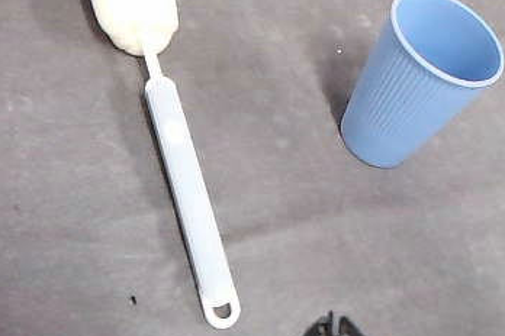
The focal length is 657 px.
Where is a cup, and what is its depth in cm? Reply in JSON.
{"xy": [423, 78], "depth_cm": 39.6}
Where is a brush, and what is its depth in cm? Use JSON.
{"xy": [170, 135], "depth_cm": 39.5}
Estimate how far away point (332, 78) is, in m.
0.516
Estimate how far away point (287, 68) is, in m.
0.502
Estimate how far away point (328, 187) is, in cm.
45.2
